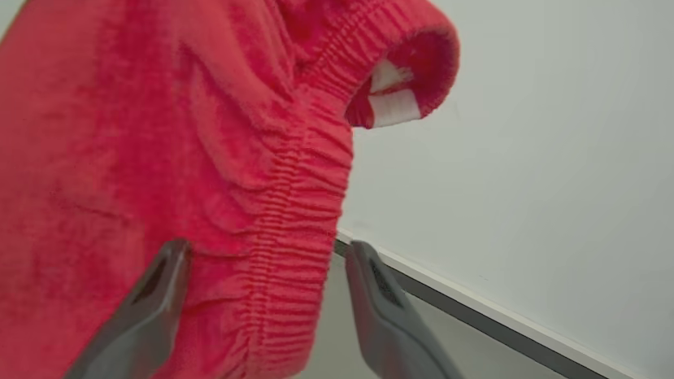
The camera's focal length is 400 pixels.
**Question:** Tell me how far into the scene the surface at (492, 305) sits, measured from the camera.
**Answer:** That's 704 millimetres.

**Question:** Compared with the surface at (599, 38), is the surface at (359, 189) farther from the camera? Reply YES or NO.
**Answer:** YES

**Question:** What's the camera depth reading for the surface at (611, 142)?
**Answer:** Estimated at 529 millimetres.

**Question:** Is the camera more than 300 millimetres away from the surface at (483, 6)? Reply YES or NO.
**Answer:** YES

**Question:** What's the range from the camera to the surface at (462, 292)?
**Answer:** Maybe 729 millimetres.

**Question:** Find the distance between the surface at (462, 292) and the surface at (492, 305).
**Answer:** About 51 millimetres.

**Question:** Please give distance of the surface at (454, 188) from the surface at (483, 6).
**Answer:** 260 millimetres or so.

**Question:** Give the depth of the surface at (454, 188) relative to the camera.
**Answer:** Roughly 678 millimetres from the viewpoint.

